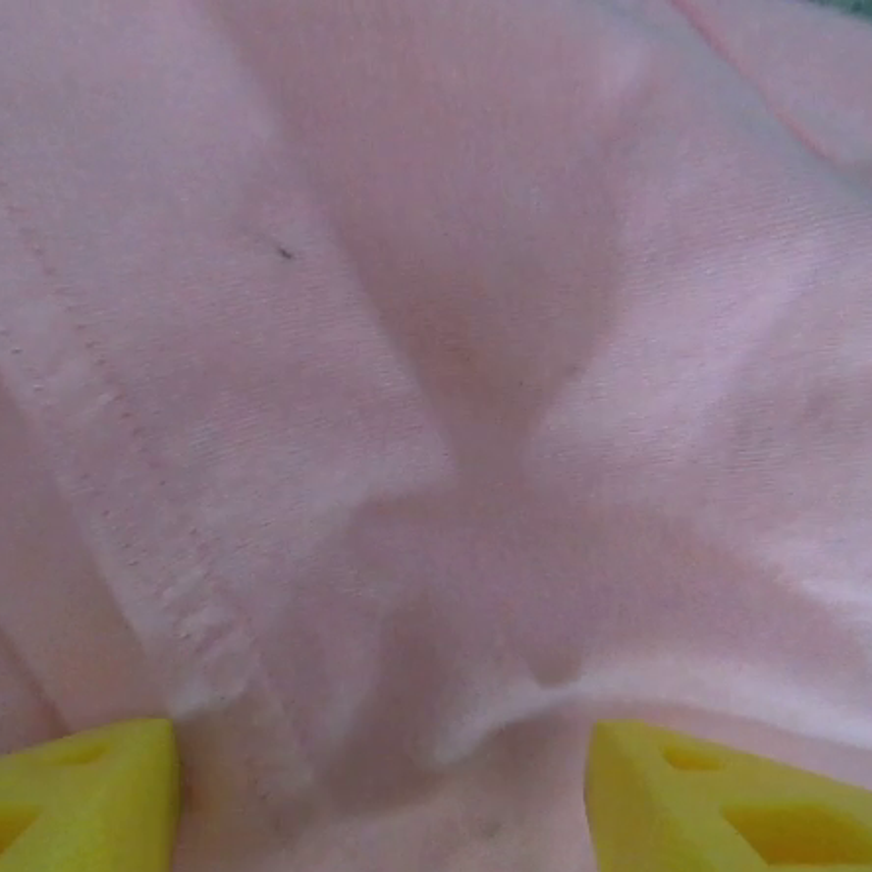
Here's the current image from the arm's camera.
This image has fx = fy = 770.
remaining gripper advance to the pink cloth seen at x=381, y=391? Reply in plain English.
That'd be 25mm.
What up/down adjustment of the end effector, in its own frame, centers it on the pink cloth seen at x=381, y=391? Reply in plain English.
The gripper should go 38mm up.
